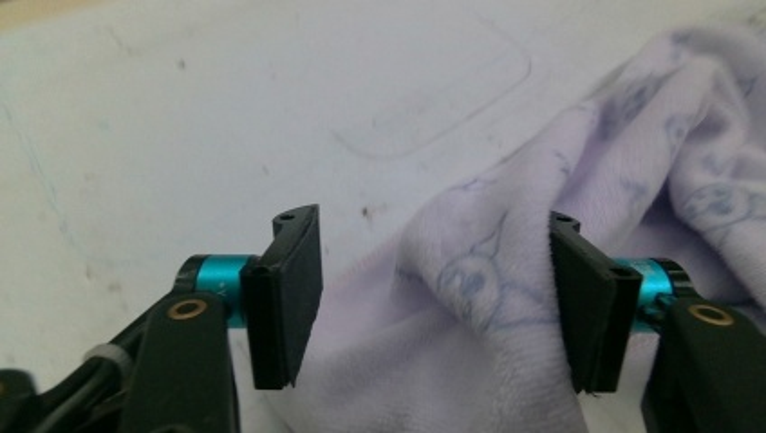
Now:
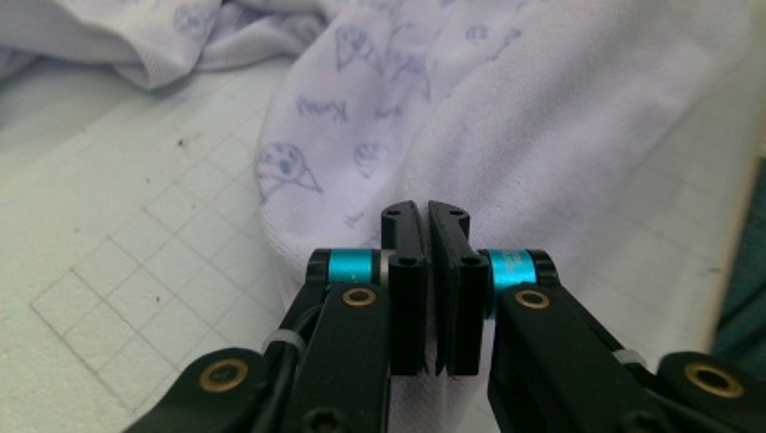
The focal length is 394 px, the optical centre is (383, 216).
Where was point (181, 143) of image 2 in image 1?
[365, 212]
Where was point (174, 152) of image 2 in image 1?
[357, 223]
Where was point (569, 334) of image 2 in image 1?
on the gripper
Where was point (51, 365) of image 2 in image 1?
out of view
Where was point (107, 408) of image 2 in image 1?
out of view
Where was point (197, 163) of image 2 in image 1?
[381, 242]
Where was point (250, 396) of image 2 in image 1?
on the gripper
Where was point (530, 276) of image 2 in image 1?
on the gripper
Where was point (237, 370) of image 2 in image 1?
on the gripper
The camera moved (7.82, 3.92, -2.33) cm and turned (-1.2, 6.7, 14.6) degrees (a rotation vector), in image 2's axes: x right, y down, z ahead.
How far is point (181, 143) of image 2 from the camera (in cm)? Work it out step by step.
Same point in image 1: (365, 212)
Lens distortion: small
Corrected for the turn = (365, 212) rotated by (1.2, -6.7, -14.6) degrees = (317, 214)
Disparity in x = 317 - 181 = 136 px
Pixels from centre = 317 - 383 = -66 px
Depth = (focal length × move right - pixels from centre × move ahead) / disparity = (394 × 7.82 - (-66) × (-2.33)) / 136 = (3081.08 - 153.78) / 136 = 2927.3 / 136 = 21.5 cm
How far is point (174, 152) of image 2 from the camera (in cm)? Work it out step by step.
Same point in image 1: (357, 223)
Lens distortion: small
Corrected for the turn = (357, 223) rotated by (1.2, -6.7, -14.6) degrees = (312, 227)
Disparity in x = 312 - 174 = 138 px
Pixels from centre = 312 - 383 = -71 px
Depth = (focal length × move right - pixels from centre × move ahead) / disparity = (394 × 7.82 - (-71) × (-2.33)) / 138 = (3081.08 - 165.43) / 138 = 2915.65 / 138 = 21.1 cm
